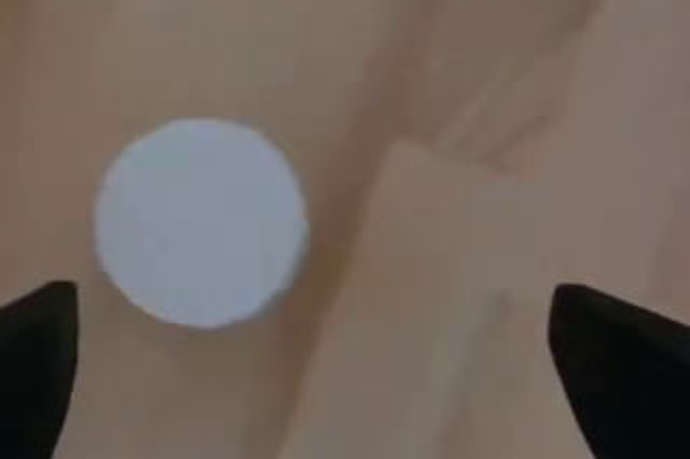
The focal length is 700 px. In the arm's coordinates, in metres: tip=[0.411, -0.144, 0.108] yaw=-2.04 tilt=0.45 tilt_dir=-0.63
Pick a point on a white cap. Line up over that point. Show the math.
White cap: pixel (199, 223)
Spot straight below the gripper: (271, 294)
Offset right in the image: about -0.020 m
Offset up in the image: about 0.018 m
Image right, in the arm's axes = (cos(yaw), sin(yaw)) = (cos(-2.04), sin(-2.04)) = (-0.452, -0.892)
Image up, in the arm's axes = (-sin(yaw), cos(yaw)) = (0.892, -0.452)
Move = offset right * image right + offset up * image up = -0.020 * (-0.452, -0.892) + 0.018 * (0.892, -0.452) = (0.025, 0.010) m
New position = tip + move = (0.411, -0.144) + (0.025, 0.010) = (0.436, -0.134) m
Distance to move = sqrt(0.025^2 + 0.010^2) = 0.027 m
Lined up to begin with (within 0.02 m)? 0.027 >= 0.02, so no
